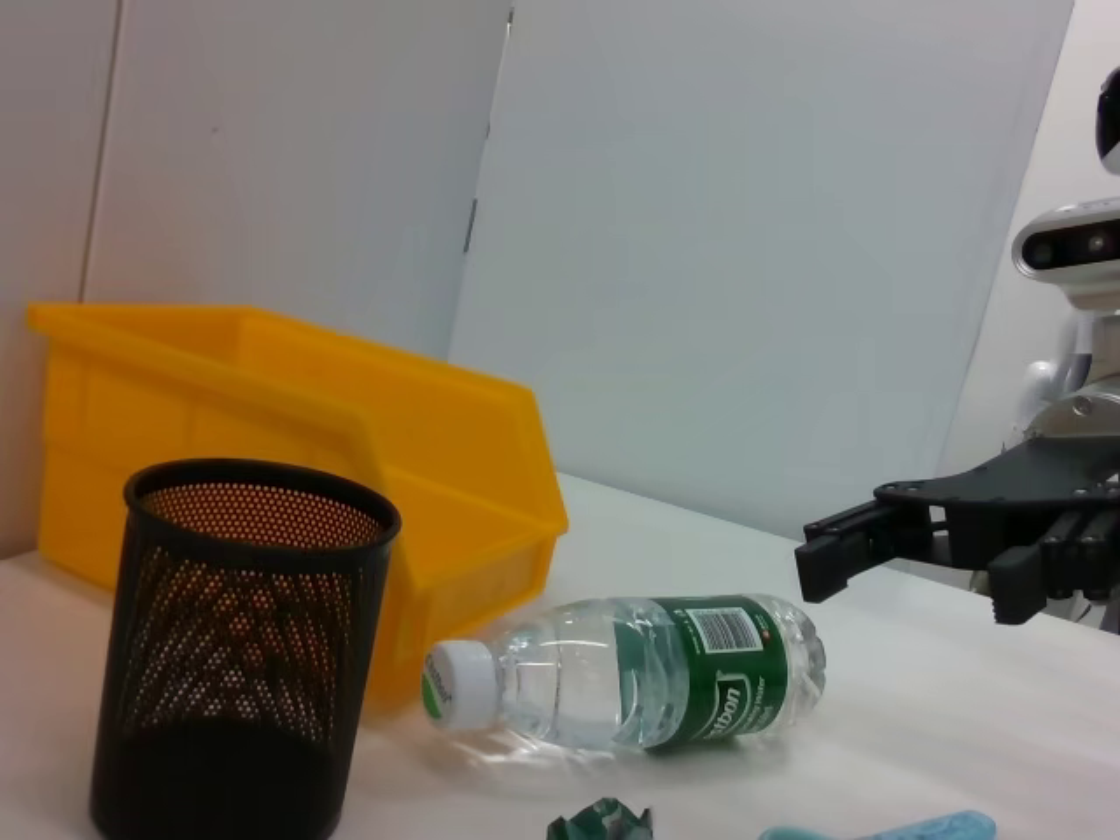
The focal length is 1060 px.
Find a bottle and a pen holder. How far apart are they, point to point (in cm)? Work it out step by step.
Bottle: at (613, 672), depth ≈ 41.8 cm
Pen holder: at (254, 560), depth ≈ 29.8 cm
Difference across the image ≈ 12.3 cm
Depth difference = 41.8 - 29.8 = 12.0 cm
Distance = √(difference across the image² + depth difference²) = √(12.3² + 12.0²) = 17.2 cm
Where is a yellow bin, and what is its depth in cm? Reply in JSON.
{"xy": [149, 384], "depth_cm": 45.7}
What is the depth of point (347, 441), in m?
0.42
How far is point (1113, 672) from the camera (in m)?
0.67
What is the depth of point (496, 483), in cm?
55.5
